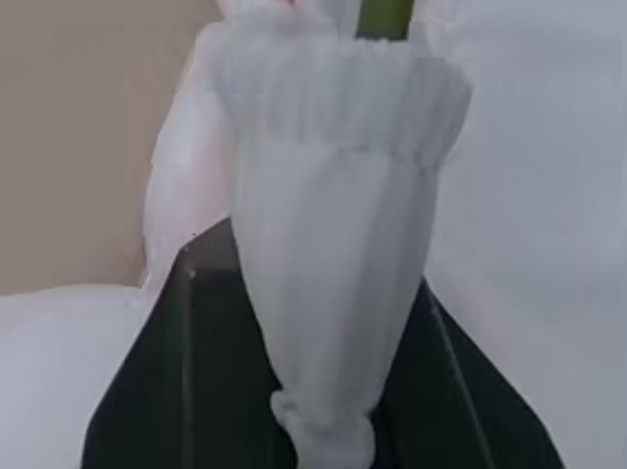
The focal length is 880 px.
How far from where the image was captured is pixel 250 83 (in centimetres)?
6.4

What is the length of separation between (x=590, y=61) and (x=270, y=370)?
0.713 feet

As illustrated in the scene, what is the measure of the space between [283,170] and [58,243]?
207 millimetres

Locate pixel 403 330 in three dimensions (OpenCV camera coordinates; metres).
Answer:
(0.007, 0.007, 0.069)

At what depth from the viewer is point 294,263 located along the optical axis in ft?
0.206

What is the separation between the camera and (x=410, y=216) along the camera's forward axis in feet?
0.209

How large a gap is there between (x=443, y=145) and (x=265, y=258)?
15 mm

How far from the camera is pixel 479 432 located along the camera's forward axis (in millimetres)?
63

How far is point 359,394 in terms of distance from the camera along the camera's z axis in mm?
64

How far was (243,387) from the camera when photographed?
0.062 m

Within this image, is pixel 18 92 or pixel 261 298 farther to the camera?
pixel 18 92

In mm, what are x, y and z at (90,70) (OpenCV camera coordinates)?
(-72, -54, 275)

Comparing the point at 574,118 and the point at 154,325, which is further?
the point at 574,118

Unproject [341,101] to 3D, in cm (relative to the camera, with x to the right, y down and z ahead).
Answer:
(0.2, -0.9, 6.2)

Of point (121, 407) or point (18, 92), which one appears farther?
point (18, 92)

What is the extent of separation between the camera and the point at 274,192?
0.063 meters

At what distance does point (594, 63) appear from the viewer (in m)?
0.256

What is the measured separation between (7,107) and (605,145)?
0.595ft

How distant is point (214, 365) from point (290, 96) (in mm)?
20

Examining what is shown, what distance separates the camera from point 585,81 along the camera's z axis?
25.4 cm
